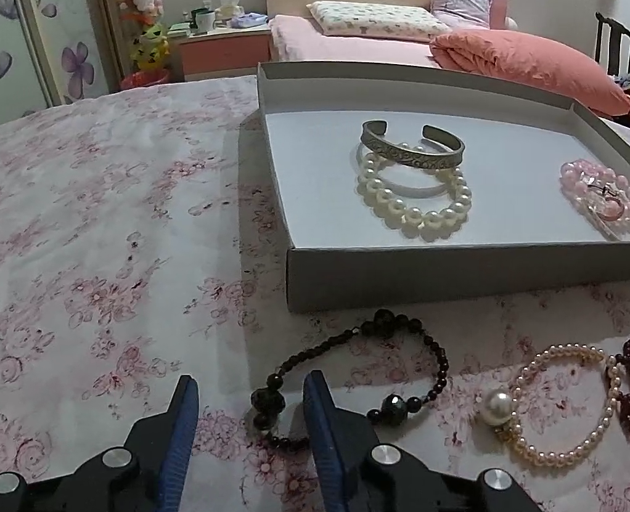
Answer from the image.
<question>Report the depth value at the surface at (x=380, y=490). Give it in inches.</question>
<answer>2.6 inches</answer>
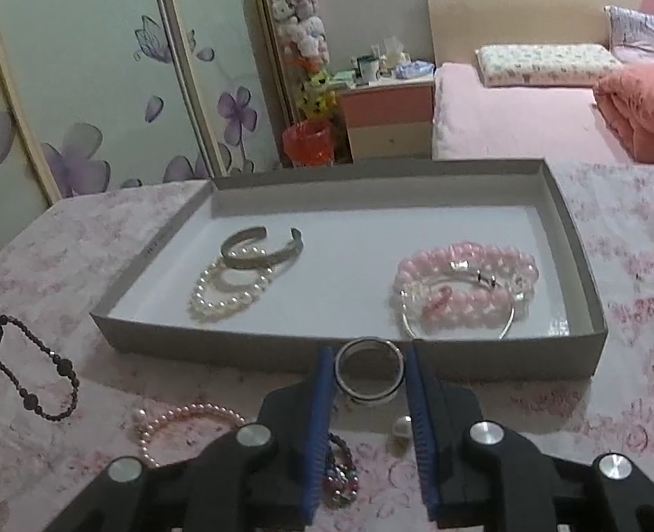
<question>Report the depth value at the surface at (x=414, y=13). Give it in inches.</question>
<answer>73.8 inches</answer>
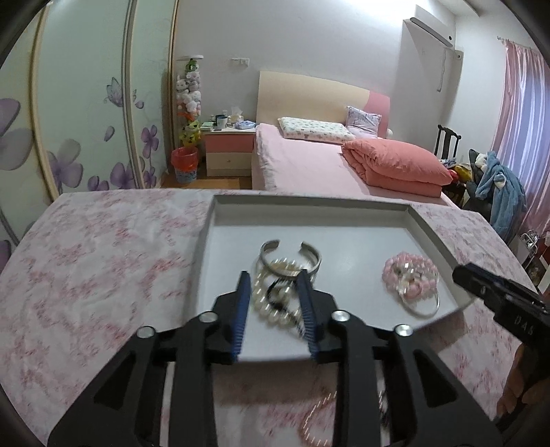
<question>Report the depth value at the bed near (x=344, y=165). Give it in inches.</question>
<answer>53.0 inches</answer>
